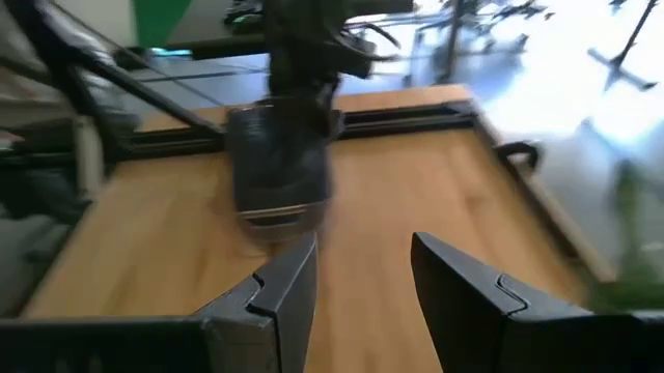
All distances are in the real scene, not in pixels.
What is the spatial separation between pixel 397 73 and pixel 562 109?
125.4 centimetres

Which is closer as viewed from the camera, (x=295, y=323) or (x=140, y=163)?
(x=295, y=323)

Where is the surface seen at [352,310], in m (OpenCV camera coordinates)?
(0.019, 0.154, 0.424)

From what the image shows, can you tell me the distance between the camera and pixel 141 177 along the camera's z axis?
2.096 ft

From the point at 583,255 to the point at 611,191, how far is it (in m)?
1.719

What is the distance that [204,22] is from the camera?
43.58 inches

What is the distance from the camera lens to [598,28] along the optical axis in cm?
329.2

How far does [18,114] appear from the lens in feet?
3.918

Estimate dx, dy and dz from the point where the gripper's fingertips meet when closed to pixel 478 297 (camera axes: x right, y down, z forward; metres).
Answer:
(0.017, 0.003, -0.044)

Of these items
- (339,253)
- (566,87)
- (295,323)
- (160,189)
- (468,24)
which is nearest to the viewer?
(295,323)

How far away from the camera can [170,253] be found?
50.5cm

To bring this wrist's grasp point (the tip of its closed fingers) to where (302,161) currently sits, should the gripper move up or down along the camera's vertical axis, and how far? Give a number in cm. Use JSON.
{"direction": "up", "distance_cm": 5.8}

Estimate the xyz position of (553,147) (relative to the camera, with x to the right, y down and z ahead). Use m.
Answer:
(1.332, -0.251, 2.051)

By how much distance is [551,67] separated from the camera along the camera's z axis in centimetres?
284.1

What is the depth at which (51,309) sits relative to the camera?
1.465 ft

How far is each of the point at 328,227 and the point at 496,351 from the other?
1.536ft

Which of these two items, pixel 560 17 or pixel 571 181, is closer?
pixel 571 181

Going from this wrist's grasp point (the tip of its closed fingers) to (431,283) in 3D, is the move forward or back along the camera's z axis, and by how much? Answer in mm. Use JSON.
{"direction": "back", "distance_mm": 20}

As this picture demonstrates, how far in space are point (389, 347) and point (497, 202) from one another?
30.1 cm

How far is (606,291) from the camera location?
40.7cm

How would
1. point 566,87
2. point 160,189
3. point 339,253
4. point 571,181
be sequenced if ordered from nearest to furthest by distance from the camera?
point 339,253, point 160,189, point 571,181, point 566,87

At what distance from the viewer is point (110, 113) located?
2.109 feet

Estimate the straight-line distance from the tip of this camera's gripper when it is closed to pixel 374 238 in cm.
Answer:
40.2

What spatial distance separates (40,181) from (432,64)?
2753 mm

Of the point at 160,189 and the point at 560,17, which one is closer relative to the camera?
the point at 160,189

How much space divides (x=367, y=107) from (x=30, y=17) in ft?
1.951

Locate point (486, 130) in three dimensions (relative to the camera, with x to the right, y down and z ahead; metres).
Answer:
(0.295, -0.116, 0.663)
